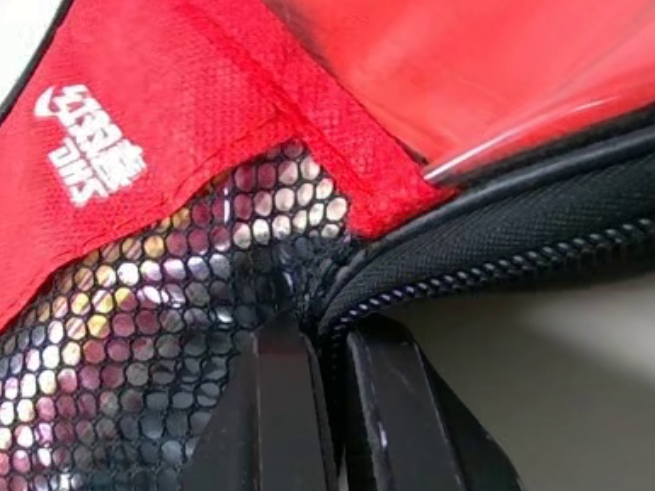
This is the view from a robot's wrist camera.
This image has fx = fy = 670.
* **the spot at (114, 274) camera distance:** 0.11 metres
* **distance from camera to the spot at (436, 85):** 0.10 metres
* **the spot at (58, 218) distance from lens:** 0.12 metres
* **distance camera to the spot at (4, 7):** 0.20 metres
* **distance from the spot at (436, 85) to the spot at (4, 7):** 0.16 metres
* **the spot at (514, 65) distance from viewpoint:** 0.10 metres
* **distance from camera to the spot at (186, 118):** 0.11 metres
